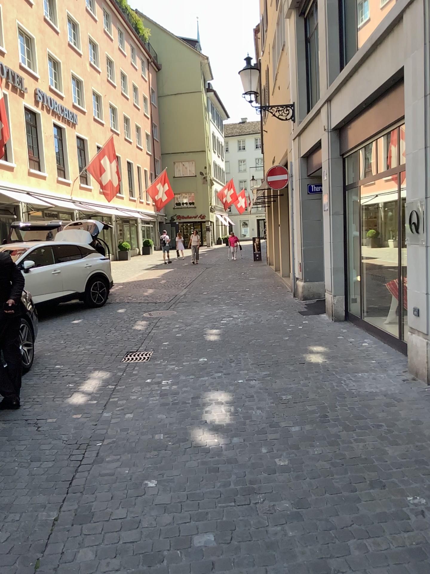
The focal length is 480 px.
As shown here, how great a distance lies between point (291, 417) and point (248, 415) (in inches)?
14.6

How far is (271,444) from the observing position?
355cm

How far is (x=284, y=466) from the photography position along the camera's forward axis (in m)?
3.19

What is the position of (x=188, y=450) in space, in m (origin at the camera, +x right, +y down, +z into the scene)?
(-0.21, 1.22, 3.54)

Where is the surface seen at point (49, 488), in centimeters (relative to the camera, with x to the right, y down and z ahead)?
(-108, 132, 311)

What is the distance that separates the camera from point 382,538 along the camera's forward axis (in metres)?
2.39

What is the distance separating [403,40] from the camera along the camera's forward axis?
14.9ft

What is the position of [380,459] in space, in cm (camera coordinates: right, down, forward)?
(110, 116, 318)

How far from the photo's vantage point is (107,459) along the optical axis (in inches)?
137

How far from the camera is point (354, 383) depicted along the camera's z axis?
4711mm

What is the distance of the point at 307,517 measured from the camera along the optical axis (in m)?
2.61

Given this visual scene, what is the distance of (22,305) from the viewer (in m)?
4.95

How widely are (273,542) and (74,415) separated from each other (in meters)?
2.49

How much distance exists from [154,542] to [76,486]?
851 mm

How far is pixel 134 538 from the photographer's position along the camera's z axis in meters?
2.56
